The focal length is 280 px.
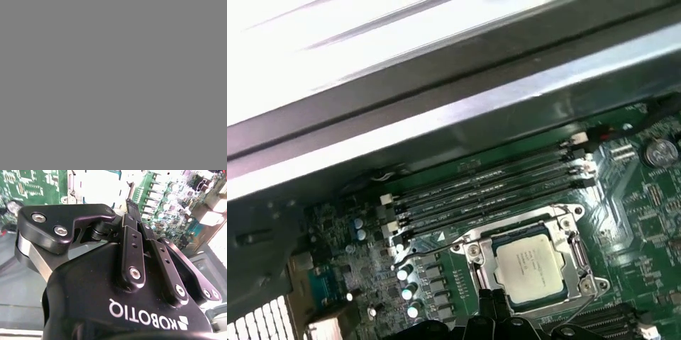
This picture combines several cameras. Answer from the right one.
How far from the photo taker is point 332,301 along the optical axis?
0.217 meters

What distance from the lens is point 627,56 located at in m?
0.064

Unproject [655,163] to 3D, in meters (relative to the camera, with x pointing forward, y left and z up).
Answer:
(0.196, -0.142, 0.006)

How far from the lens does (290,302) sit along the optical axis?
19.0cm

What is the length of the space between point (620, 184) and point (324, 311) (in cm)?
23.8

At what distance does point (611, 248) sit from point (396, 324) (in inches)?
6.72

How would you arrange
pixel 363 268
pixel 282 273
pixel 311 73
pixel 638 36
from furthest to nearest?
pixel 311 73, pixel 363 268, pixel 282 273, pixel 638 36

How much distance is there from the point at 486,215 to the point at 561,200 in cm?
5.7

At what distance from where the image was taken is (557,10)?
64mm

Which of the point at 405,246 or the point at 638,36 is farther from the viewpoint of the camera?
the point at 405,246

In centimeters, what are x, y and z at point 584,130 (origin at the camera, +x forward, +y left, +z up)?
(20.5, -9.5, 3.1)

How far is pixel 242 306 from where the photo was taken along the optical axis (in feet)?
0.513

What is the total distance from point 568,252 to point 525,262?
0.031 metres

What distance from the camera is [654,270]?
7.82 inches

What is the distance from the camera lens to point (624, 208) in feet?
0.664

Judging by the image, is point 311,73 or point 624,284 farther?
point 311,73

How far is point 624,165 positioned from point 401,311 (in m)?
0.199

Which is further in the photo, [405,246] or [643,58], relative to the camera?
[405,246]

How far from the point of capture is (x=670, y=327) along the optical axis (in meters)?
0.196

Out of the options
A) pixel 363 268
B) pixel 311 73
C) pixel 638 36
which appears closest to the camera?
pixel 638 36

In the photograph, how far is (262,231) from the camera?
15.2 centimetres

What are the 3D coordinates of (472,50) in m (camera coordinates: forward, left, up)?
(0.066, -0.004, 0.029)

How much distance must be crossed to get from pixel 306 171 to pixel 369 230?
6.25 inches
